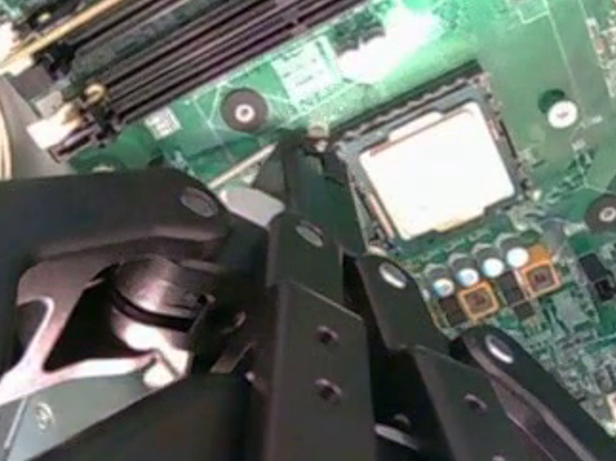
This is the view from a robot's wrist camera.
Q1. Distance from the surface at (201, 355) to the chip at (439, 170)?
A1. around 0.111 meters

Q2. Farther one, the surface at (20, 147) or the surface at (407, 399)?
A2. the surface at (20, 147)

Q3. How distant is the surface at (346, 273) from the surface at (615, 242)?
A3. around 0.131 meters

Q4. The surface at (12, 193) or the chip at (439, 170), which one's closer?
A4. the surface at (12, 193)

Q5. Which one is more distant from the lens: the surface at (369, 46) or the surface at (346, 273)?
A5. the surface at (369, 46)

